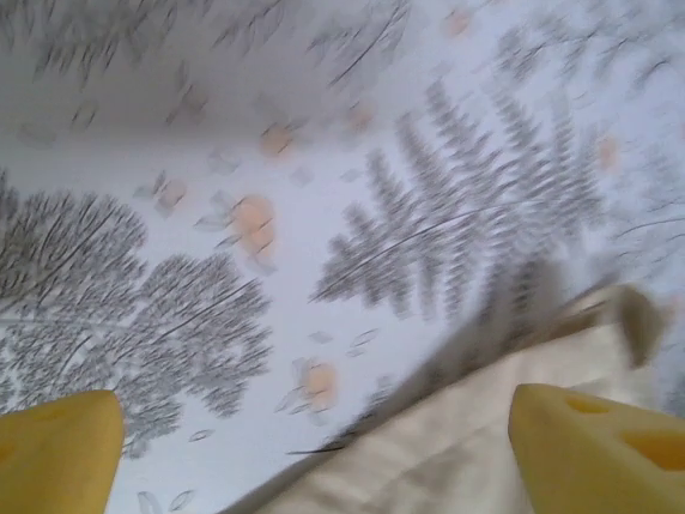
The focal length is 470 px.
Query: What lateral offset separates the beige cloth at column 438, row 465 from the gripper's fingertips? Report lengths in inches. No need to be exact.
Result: Right: 2 in.
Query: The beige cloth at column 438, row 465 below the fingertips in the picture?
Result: Yes.
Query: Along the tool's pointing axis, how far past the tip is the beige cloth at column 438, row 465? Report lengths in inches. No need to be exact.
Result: 2 in.
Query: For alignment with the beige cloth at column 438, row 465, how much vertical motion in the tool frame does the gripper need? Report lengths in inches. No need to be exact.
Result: Down: 3 in.
